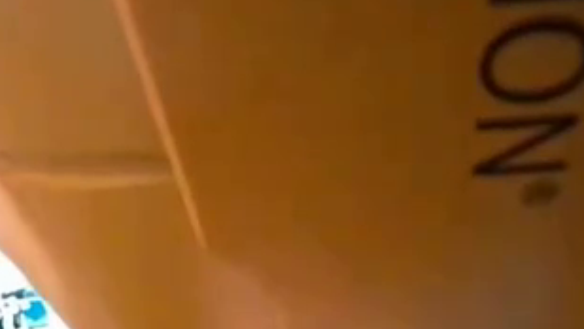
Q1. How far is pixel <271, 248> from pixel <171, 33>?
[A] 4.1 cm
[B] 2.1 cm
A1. B

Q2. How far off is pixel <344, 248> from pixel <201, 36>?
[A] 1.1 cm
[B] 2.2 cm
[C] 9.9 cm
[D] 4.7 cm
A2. B

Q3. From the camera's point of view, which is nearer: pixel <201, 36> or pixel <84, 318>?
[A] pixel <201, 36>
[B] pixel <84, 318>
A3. A

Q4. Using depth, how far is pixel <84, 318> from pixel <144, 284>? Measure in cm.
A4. 1.1 cm

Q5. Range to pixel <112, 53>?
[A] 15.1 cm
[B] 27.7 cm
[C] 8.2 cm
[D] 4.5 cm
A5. D

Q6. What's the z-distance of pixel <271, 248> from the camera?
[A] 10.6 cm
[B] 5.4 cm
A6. B

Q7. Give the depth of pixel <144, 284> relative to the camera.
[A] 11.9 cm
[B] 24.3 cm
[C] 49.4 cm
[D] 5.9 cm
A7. D

